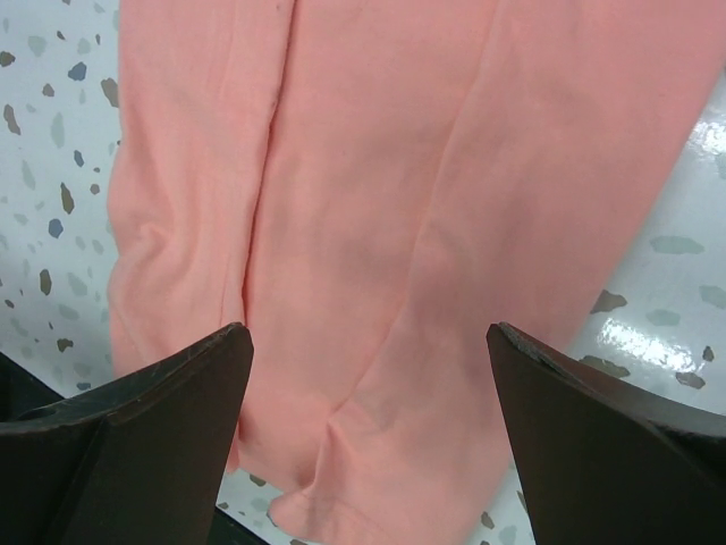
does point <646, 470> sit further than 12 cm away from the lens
no
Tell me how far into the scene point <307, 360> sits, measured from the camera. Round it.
~24 cm
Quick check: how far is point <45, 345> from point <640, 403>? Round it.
~39 cm
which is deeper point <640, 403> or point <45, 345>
point <45, 345>
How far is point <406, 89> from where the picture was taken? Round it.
~19 cm
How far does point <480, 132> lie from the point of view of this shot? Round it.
~18 cm
